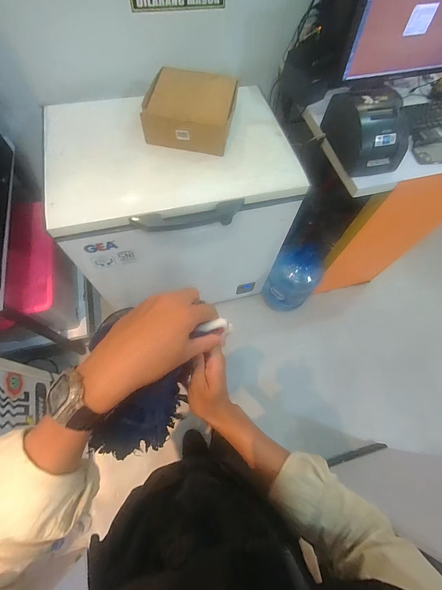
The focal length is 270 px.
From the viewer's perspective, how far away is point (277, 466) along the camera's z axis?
0.36 meters

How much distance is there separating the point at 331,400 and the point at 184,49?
181.1 centimetres

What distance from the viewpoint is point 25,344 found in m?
1.21

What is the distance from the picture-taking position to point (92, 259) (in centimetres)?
90.8

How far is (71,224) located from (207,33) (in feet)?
3.17

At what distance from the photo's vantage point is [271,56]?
1077 mm

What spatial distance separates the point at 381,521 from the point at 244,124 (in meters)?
1.11

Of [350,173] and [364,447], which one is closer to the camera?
[350,173]

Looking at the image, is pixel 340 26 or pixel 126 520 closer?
pixel 126 520

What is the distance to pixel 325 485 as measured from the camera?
1.147 feet

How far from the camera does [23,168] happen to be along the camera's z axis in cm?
113.9

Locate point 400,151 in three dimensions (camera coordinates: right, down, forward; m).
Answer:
(0.541, -0.430, 0.807)

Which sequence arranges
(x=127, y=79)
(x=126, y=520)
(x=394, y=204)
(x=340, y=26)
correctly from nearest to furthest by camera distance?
1. (x=126, y=520)
2. (x=340, y=26)
3. (x=127, y=79)
4. (x=394, y=204)

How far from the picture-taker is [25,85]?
3.207 ft

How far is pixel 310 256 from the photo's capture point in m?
1.31

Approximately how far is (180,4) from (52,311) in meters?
1.17

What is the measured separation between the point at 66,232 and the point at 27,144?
2.124ft

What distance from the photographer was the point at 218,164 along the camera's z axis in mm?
878

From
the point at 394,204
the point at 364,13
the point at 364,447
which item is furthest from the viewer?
the point at 394,204

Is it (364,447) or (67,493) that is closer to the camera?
(67,493)

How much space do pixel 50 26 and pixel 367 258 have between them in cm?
185.9

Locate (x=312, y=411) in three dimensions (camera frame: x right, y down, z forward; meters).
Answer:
(0.516, 0.658, 1.524)

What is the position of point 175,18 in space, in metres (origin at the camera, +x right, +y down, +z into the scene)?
(-0.176, -1.065, 1.036)
